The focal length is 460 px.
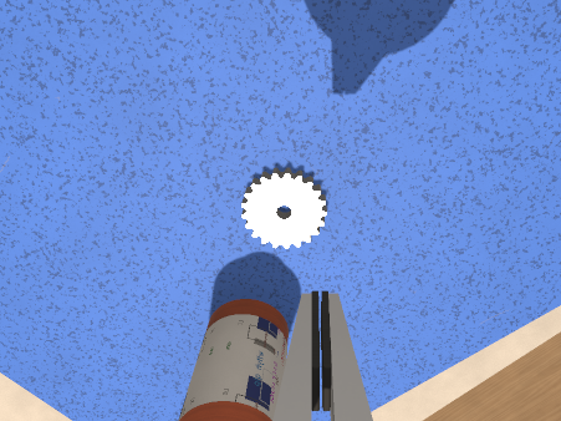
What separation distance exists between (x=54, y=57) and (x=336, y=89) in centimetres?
14.6

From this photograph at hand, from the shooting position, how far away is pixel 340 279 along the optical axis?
0.968 feet

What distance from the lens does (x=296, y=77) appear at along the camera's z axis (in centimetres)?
23.8

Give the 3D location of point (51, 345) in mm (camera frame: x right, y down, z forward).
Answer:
(-156, 92, 336)

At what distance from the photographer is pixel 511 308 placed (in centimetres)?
29.7

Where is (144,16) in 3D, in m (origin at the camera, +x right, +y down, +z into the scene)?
(-0.066, -0.096, 0.230)

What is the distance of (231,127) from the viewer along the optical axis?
0.254 meters

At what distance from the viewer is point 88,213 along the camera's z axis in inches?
11.23

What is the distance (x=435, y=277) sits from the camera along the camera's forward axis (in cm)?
28.9

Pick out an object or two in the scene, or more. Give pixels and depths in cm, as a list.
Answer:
- gear (291, 196): 26.1 cm
- bottle (230, 397): 23.8 cm

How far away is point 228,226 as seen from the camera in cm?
28.3

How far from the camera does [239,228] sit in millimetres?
283
